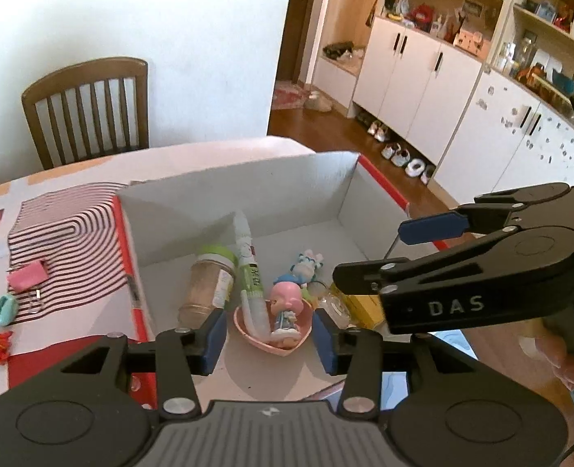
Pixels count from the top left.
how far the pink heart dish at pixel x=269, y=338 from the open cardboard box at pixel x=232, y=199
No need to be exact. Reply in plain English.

~144 mm

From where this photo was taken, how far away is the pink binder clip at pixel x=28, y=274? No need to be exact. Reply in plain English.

It's roughly 244 mm from the lens.

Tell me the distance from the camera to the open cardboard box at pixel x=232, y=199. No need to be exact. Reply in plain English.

Looks like 311 mm.

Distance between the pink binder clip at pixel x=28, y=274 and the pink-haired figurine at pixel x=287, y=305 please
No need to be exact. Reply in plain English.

They're about 285 mm apart.

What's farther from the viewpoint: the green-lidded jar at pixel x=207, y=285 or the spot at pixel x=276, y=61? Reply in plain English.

Farther: the spot at pixel x=276, y=61

